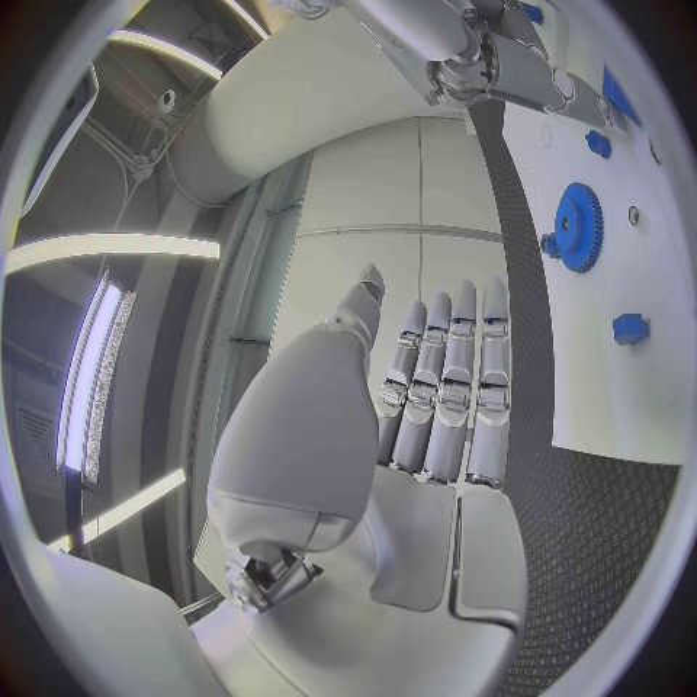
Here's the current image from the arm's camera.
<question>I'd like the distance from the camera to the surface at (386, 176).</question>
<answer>approximately 115.6 cm</answer>
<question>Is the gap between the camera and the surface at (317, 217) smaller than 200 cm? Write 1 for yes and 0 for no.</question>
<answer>1</answer>
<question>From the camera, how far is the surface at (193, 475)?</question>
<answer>approximately 135.5 cm</answer>
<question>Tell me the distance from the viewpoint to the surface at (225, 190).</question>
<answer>approximately 138.6 cm</answer>
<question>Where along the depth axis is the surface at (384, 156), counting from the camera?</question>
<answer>approximately 118.5 cm</answer>
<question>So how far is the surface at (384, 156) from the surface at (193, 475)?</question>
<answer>approximately 273.4 cm</answer>
